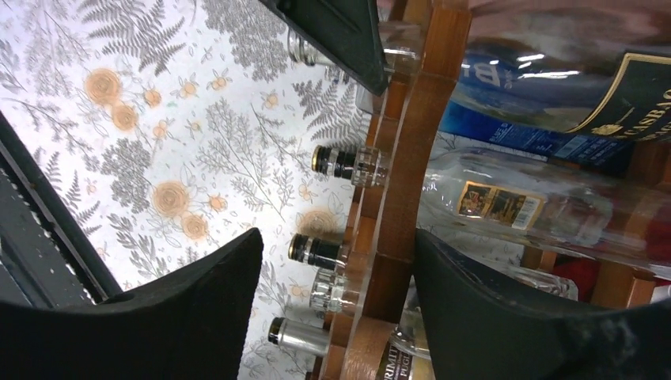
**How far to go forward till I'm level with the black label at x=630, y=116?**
Around 8.1 cm forward.

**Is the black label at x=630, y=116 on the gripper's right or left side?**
Right, as far as I can tell.

